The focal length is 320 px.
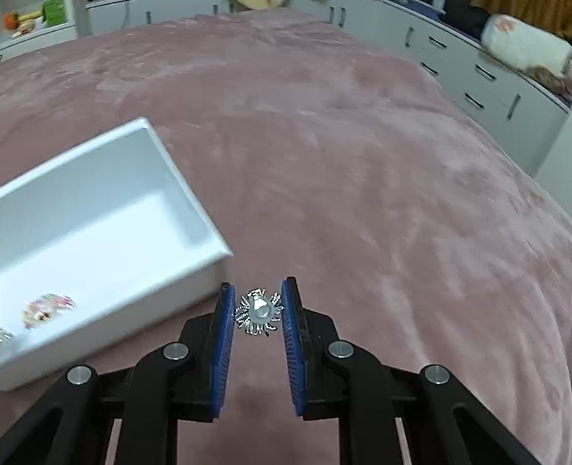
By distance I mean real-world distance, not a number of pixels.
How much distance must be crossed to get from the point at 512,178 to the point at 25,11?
5.616ft

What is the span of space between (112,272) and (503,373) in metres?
0.431

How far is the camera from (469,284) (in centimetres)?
32.9

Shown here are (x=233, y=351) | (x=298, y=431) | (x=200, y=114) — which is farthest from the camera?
(x=200, y=114)

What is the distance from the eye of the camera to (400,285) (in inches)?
12.80

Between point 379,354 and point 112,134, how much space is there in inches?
13.35

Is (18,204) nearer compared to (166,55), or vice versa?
(18,204)

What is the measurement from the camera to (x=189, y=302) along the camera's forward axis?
28.2 cm

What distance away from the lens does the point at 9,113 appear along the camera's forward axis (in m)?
0.427

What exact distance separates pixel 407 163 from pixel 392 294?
22.5 centimetres

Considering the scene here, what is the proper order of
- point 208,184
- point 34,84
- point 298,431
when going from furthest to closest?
point 34,84 > point 208,184 > point 298,431

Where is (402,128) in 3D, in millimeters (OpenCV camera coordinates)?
(204, -174, 499)

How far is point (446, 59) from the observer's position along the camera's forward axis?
134.3 cm

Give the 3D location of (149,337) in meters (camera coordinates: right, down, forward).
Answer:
(-0.125, 0.100, 0.264)

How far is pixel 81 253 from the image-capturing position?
303mm

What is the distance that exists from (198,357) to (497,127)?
5.316 ft

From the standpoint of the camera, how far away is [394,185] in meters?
0.416

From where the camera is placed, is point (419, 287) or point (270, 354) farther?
point (419, 287)

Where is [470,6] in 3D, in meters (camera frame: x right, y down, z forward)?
(1.209, -1.364, 1.342)

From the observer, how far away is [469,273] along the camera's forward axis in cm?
33.9

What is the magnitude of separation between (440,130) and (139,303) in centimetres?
56.2

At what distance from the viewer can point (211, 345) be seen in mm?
85

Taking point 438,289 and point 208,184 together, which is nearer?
point 438,289
